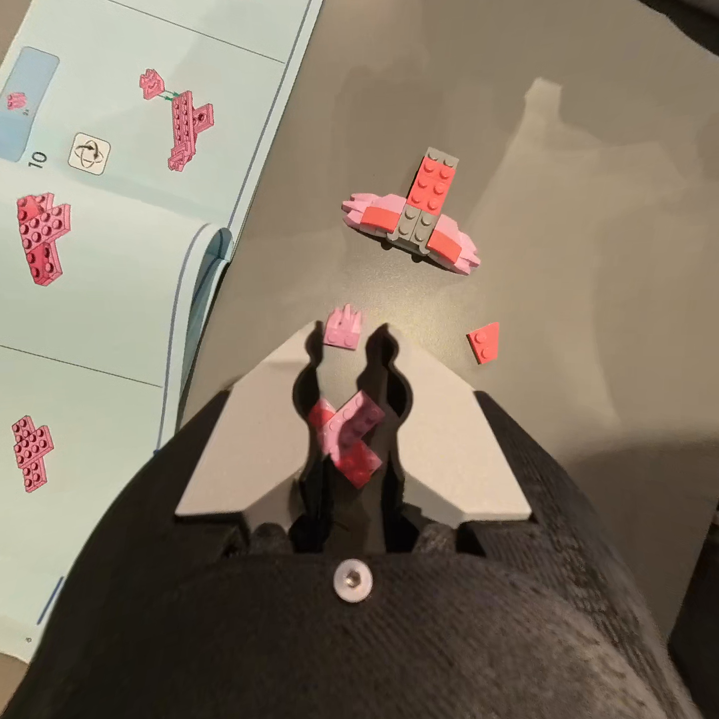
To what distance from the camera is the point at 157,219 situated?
4.90 inches

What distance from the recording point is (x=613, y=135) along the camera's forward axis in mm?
167

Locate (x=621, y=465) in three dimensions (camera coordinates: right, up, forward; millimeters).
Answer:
(129, -52, 160)

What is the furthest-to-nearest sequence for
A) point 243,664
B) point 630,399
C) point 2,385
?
point 630,399
point 2,385
point 243,664

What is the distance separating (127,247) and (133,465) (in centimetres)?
9.4

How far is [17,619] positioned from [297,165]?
0.240 metres

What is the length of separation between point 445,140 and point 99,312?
6.84 inches

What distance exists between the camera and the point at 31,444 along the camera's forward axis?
0.459 feet

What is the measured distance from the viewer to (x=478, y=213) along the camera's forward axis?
16.1 cm

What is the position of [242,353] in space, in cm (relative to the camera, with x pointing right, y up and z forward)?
(-5.5, 0.3, 15.1)

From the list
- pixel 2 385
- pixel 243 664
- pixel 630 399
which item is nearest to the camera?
pixel 243 664

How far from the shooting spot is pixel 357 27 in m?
0.161

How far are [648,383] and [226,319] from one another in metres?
0.210

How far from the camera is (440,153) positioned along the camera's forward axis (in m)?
0.154

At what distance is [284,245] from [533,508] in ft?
0.466

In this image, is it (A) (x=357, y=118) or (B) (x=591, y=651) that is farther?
(A) (x=357, y=118)

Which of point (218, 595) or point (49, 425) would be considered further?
point (49, 425)

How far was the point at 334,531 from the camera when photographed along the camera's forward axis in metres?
0.150

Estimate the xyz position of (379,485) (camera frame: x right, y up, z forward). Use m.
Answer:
(0.009, -0.059, 0.152)

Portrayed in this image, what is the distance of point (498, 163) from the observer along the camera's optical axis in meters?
0.163

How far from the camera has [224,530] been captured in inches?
2.36

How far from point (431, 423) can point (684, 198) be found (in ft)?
0.649

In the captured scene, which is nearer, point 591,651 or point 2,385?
point 591,651
